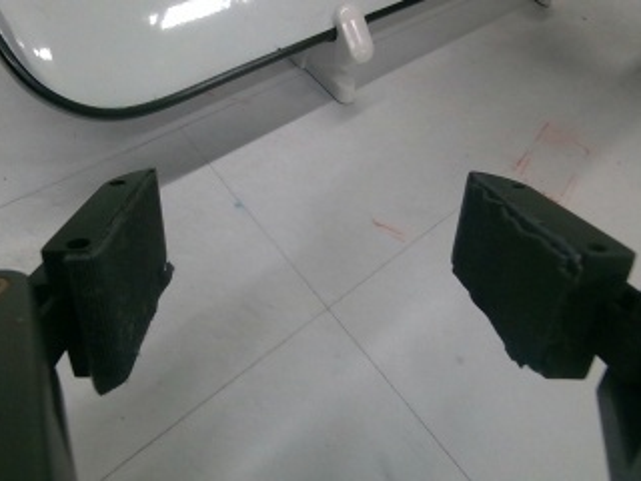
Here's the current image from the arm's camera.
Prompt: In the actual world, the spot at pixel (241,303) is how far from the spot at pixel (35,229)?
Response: In the real scene, the spot at pixel (241,303) and the spot at pixel (35,229) are separated by 7.4 centimetres, point to point.

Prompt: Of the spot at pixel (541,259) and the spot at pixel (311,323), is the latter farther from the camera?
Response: yes

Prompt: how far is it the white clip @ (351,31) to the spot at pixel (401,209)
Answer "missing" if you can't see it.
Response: The actual distance between the white clip @ (351,31) and the spot at pixel (401,209) is close to 7.2 centimetres.

